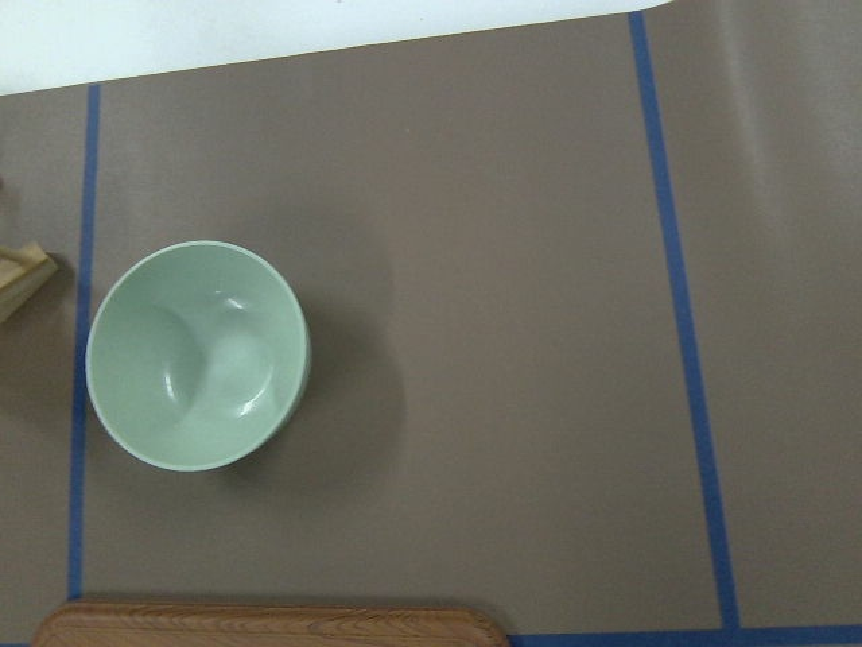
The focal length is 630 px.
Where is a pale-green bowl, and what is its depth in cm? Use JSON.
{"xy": [198, 351], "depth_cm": 41.4}
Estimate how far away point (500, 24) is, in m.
0.456
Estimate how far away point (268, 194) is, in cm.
43.8
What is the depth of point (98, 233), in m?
0.451
